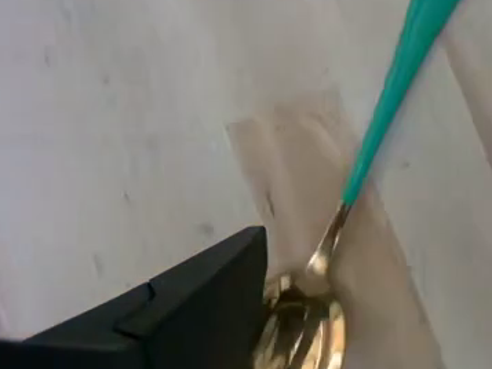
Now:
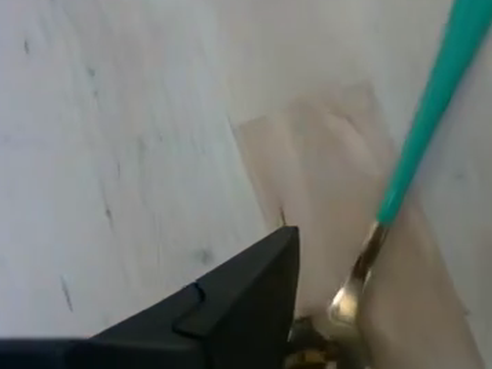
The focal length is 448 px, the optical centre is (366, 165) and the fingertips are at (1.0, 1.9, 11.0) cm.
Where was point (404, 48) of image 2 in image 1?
[364, 62]
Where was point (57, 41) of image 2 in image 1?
[73, 54]
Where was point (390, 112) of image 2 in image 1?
[353, 113]
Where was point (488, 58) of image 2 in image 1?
[430, 72]
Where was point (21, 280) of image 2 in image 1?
[56, 254]
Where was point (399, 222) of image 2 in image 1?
[359, 203]
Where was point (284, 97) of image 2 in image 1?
[267, 101]
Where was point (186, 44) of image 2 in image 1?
[185, 58]
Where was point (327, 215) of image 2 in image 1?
[303, 197]
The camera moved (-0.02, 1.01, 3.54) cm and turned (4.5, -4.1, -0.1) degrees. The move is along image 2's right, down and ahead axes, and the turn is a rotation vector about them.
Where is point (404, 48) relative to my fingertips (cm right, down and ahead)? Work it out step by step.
Same point in image 1: (364, 62)
Lens distortion: small
With the camera's turn undone = (364, 62) rotated by (-4.5, 4.1, 0.1) degrees = (396, 98)
Shift in y = 98 − 48 = 50 px
Pixels from centre = 98 − 165 = -67 px
Depth = (focal length × move down − pixels from centre × move ahead) / shift = (448 × 1.01 − (-67) × 3.54) / 50 = (452.48 − (-237.18)) / 50 = 689.66 / 50 = 13.8 cm
Right of the camera = (x − centre x) × depth / focal length = (404 − 366) × 13.8 / 448 = 1.2 cm
Down from the camera = (y − centre y) × depth / focal length = (48 − 165) × 13.8 / 448 = -3.6 cm
Offset = (right, down, depth) − fingertips = (1.2, -3.6, 13.8) − (1.0, 1.9, 11.0) = (0.2, -5.5, 2.8) cm
Would closing now pinch that exact spot? no
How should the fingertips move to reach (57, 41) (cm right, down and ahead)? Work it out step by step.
Same point in image 1: (73, 54)
Lens distortion: small
With the camera's turn undone = (73, 54) rotated by (-4.5, 4.1, 0.1) degrees = (121, 94)
Shift in x = 121 − 57 = 64 px
Pixels from centre = 121 − 366 = -245 px
Depth = (focal length × move right − pixels from centre × move ahead) / shift = (448 × (-0.02) − (-245) × 3.54) / 64 = (-8.96 − (-867.3)) / 64 = 858.34 / 64 = 13.4 cm
Right of the camera ≈ -9.4 cm
Down from the camera ≈ -3.7 cm
Offset = (right, down, depth) − fingertips = (-9.4, -3.7, 13.4) − (1.0, 1.9, 11.0) = (-10.4, -5.6, 2.4) cm
Would closing now pinch that exact spot? no
